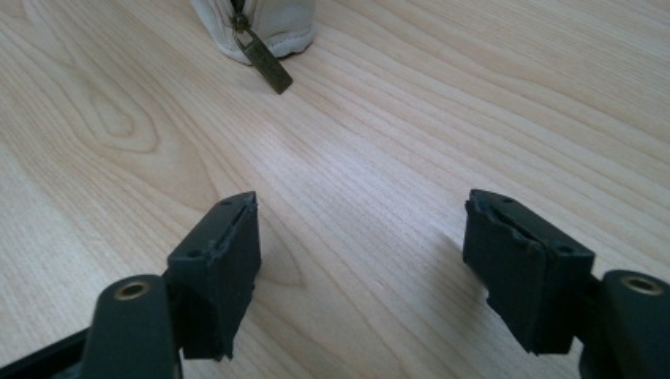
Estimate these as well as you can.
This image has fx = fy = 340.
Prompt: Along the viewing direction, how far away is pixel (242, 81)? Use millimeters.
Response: 145 mm

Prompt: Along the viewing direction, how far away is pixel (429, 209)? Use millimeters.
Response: 114 mm

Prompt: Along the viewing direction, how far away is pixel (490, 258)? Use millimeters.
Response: 79 mm

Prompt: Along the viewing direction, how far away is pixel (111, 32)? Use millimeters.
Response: 163 mm

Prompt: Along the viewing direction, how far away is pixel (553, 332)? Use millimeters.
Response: 63 mm

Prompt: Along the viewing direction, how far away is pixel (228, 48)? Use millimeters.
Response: 150 mm

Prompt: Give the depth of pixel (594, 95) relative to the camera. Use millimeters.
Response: 141 mm

